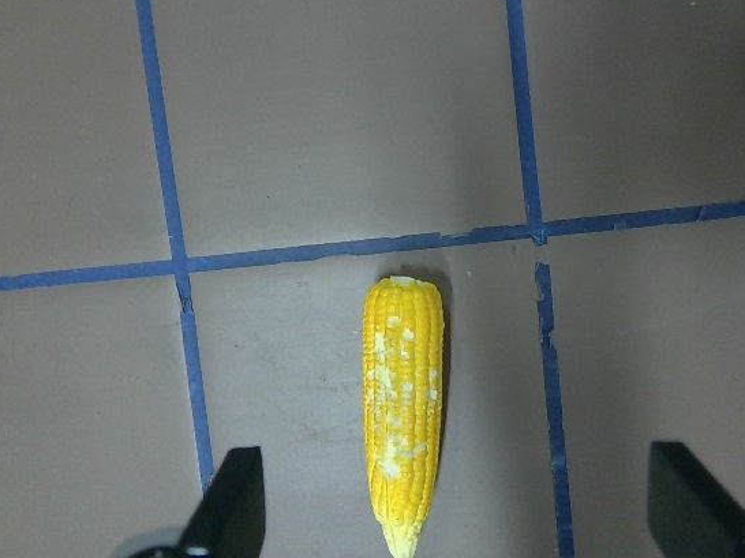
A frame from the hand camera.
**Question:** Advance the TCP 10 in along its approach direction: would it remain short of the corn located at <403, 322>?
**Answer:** Nope

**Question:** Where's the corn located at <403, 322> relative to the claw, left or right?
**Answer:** Left

